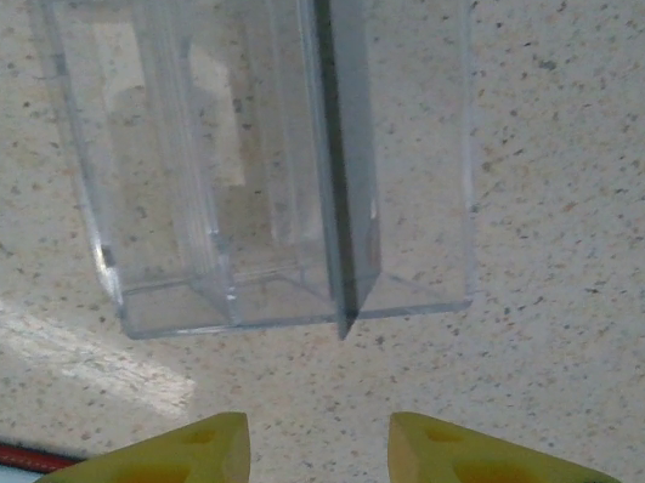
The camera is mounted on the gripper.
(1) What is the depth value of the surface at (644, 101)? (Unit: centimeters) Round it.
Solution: 20
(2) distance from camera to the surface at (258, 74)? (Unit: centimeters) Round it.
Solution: 17
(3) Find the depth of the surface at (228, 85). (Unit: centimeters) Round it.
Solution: 17
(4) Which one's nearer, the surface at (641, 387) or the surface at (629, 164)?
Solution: surface at (629, 164)
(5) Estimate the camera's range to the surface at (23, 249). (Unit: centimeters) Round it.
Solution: 17
